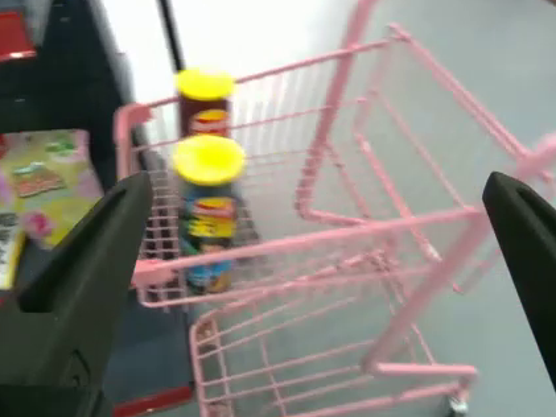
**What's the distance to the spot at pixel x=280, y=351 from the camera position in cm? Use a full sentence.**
In camera coordinates, the spot at pixel x=280, y=351 has a depth of 108.3cm.

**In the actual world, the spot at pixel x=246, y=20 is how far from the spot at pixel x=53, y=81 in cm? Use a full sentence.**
The distance from the spot at pixel x=246, y=20 to the spot at pixel x=53, y=81 is 173.5cm.

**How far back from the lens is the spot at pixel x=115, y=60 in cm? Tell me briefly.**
The depth of the spot at pixel x=115, y=60 is 78.3cm.

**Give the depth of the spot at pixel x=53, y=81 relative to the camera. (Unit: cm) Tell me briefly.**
The depth of the spot at pixel x=53, y=81 is 75.5cm.

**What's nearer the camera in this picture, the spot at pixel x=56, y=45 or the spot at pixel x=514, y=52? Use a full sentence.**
Between the spot at pixel x=56, y=45 and the spot at pixel x=514, y=52, the lens is nearest to the spot at pixel x=56, y=45.

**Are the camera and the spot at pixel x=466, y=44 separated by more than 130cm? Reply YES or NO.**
YES

